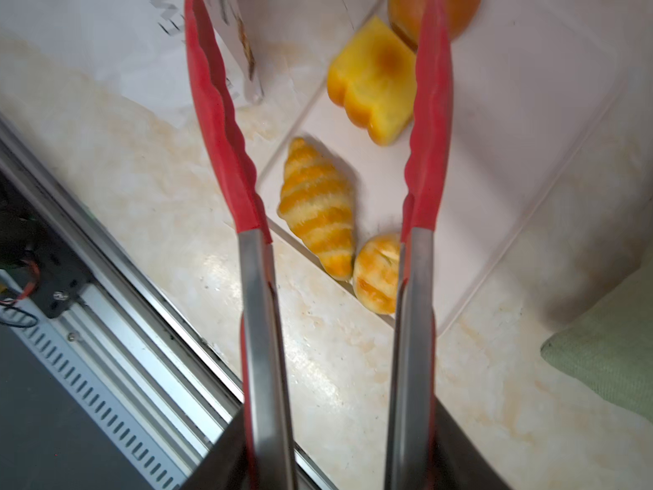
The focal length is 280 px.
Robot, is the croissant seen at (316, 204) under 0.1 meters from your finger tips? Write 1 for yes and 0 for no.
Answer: 0
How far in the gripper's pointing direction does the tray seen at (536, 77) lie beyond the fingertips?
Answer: around 303 millimeters
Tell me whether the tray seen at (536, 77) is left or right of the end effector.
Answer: right
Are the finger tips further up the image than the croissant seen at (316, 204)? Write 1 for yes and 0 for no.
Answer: 0
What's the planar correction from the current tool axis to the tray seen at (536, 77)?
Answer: right 222 millimeters; up 106 millimeters
